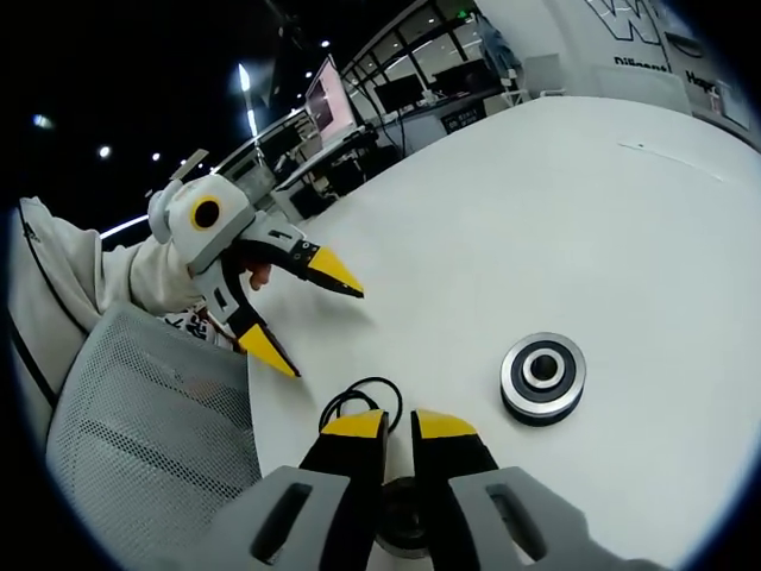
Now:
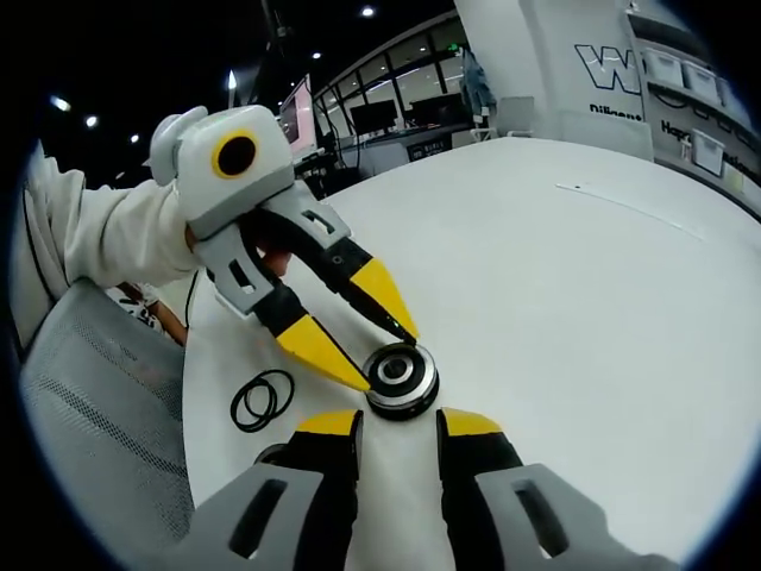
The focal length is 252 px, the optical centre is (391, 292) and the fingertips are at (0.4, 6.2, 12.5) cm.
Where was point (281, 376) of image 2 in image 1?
[380, 384]
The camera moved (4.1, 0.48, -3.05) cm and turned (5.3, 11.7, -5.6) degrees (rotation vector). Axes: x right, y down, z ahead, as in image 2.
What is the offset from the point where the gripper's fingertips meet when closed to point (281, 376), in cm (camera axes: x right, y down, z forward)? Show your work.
Same point in image 1: (380, 384)
Lens distortion: too large to triangulate
Depth ≈ 16.9 cm
Right of the camera ≈ -8.3 cm
Down from the camera ≈ 6.3 cm
From the fingertips = (right, down, depth) - fingertips = (-8.3, 6.3, 16.9) - (0.4, 6.2, 12.5) = (-8.7, 0.1, 4.4) cm
Between the fingers? no
